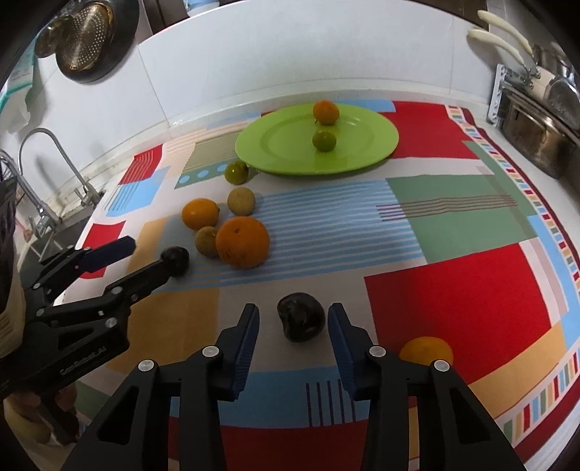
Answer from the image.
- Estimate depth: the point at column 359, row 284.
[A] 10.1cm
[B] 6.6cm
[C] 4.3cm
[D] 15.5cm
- [D]
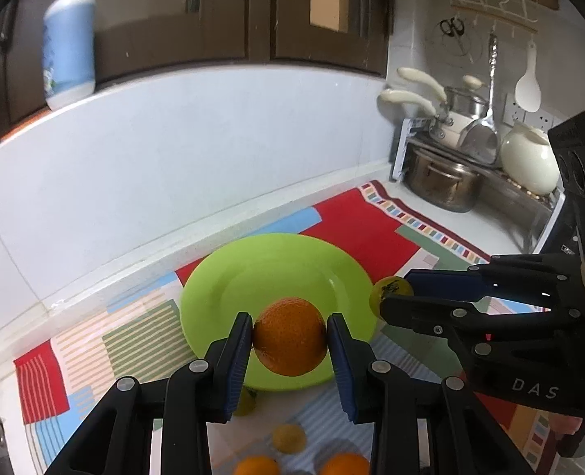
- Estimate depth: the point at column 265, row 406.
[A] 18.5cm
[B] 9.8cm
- [A]
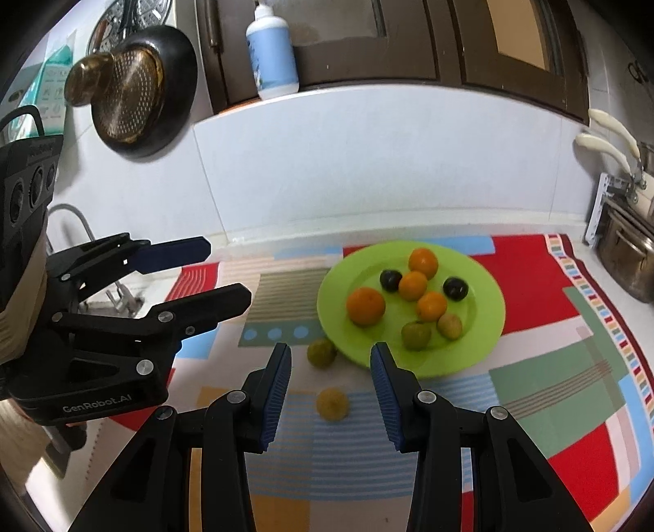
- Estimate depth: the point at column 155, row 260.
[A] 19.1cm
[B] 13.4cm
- [B]
